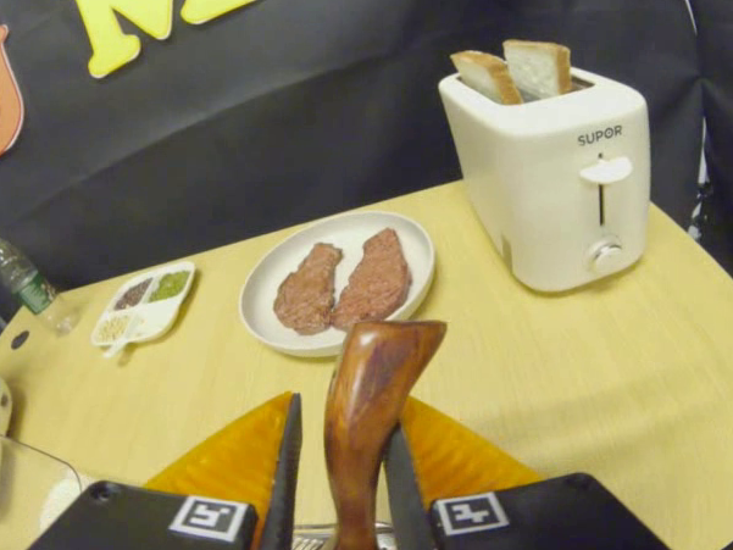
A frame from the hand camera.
Prompt: What depth does the camera see the point at (576, 332) at? (in centimetres) Round it. Answer in JSON.
Response: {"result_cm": 27}

Prompt: What depth does the camera see the point at (138, 188) at? (in centimetres) Round it. Answer in JSON.
Response: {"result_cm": 63}

Prompt: What depth does the camera see the point at (177, 293) at? (in centimetres) Round it. Answer in JSON.
Response: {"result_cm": 48}

Prompt: What depth does the camera see the point at (81, 344) at? (in centimetres) Round it. Answer in JSON.
Response: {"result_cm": 47}

